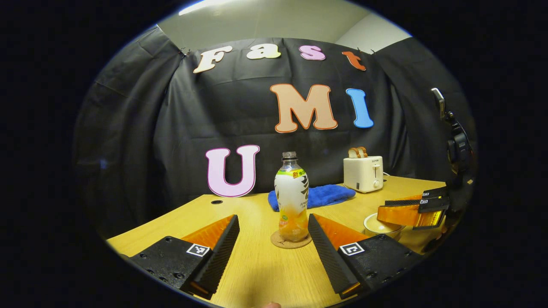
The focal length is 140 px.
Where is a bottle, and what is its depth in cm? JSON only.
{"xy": [292, 178], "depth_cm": 21.6}
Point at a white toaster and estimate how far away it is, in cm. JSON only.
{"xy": [362, 168], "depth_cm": 46.3}
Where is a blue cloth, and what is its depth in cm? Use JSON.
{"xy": [326, 195], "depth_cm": 45.5}
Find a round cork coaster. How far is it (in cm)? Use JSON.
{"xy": [284, 244], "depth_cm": 23.0}
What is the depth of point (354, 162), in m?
0.53
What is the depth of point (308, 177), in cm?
69.2
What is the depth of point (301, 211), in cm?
22.5
